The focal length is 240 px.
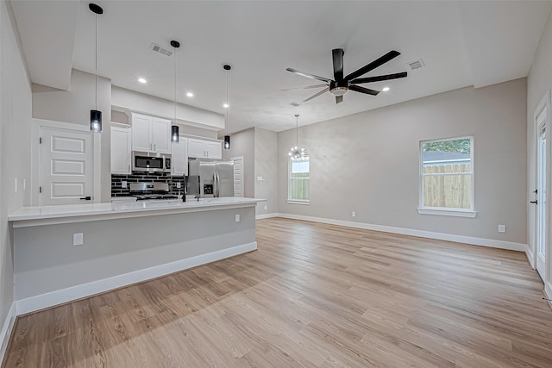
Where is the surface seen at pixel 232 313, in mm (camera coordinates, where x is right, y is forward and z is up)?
(-402, 2189, -1194)

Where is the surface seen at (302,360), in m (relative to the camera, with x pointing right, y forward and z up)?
(0.18, 1.61, -1.20)

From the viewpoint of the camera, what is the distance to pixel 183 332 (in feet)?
6.30

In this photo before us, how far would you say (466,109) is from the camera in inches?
182

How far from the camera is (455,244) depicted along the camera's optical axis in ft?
15.0

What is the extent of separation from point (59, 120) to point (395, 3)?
493 centimetres

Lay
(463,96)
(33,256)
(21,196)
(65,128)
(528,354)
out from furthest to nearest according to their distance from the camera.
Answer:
1. (463,96)
2. (65,128)
3. (21,196)
4. (33,256)
5. (528,354)

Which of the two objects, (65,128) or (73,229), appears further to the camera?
(65,128)

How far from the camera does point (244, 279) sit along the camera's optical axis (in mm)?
2936

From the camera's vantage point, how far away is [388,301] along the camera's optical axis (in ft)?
7.91

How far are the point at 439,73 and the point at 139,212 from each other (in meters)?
5.10

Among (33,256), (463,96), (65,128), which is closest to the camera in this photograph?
(33,256)

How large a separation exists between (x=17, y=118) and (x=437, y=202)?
6760 millimetres

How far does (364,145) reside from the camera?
241 inches

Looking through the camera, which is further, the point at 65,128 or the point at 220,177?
the point at 220,177

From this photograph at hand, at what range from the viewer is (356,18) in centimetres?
272

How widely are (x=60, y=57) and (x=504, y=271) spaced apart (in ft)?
20.7

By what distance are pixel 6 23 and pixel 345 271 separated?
415 centimetres

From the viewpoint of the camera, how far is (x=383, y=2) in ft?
8.14

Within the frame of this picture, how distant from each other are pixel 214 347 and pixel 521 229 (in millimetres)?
5241

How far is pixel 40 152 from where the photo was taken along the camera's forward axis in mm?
3635

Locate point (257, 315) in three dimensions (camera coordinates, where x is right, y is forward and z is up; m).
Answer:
(-0.17, 2.15, -1.20)

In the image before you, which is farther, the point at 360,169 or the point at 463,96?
the point at 360,169
